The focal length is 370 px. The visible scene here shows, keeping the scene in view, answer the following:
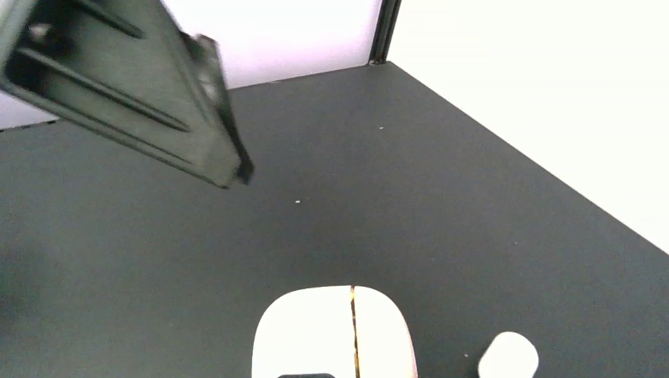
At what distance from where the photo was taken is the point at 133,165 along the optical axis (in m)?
0.456

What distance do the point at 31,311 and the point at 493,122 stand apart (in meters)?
0.706

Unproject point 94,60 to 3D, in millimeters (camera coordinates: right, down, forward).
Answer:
(-82, -44, 125)

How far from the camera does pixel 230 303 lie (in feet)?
1.135

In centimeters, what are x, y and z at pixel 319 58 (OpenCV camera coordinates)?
(-3.3, -27.5, 78.2)

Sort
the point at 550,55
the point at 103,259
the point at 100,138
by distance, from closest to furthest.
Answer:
the point at 103,259
the point at 100,138
the point at 550,55

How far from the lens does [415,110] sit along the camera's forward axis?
0.671m

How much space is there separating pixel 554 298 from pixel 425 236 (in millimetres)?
156

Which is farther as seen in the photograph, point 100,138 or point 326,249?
point 100,138

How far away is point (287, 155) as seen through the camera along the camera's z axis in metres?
0.519

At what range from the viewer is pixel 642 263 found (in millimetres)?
479

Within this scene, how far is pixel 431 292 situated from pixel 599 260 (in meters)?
0.246

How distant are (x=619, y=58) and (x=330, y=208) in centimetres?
43.8

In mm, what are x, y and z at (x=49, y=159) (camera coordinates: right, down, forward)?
(-348, -35, 441)

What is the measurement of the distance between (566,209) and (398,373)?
0.544 m

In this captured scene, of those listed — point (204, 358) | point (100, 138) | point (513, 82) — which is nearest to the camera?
point (204, 358)

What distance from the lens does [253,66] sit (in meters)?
0.704

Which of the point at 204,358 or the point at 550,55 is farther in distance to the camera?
the point at 550,55

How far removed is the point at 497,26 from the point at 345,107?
285 millimetres

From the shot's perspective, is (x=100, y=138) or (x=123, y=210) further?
(x=100, y=138)

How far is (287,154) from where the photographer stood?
52.2 cm

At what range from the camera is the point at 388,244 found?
1.415 feet

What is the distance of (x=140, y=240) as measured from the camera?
0.380 metres
